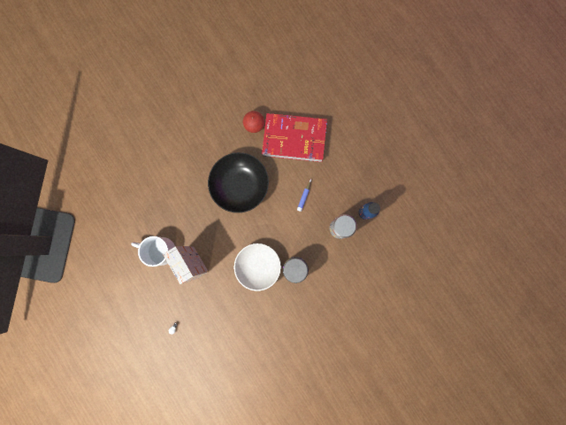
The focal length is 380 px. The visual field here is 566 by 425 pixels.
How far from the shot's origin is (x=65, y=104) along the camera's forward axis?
4.105ft

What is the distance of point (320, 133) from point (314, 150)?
5.9 cm

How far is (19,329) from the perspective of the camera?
3.904 ft

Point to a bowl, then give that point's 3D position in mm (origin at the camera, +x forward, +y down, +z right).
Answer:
(256, 266), at (1181, 167, -80)

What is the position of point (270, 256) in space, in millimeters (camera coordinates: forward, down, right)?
(1173, 133, -39)

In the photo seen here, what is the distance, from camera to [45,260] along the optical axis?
1197 millimetres

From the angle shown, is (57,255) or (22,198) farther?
(57,255)

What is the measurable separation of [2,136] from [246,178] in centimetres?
80.8

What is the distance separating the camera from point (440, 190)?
46.77 inches

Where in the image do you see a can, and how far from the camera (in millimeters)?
(343,227), 1066 millimeters

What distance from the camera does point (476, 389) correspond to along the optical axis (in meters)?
1.13

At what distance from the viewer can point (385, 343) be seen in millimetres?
1152

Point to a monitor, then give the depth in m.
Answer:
(18, 227), 1.083 m

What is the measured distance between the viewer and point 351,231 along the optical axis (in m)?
1.06

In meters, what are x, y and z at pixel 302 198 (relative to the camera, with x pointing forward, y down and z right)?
(1.185, -0.042, 0.059)

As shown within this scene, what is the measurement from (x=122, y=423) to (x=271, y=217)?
764 mm

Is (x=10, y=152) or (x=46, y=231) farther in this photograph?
(x=46, y=231)

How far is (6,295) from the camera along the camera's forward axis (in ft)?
3.56

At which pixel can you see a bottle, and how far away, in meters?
(369,211), 1.067 meters

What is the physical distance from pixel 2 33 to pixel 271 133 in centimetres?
96.8
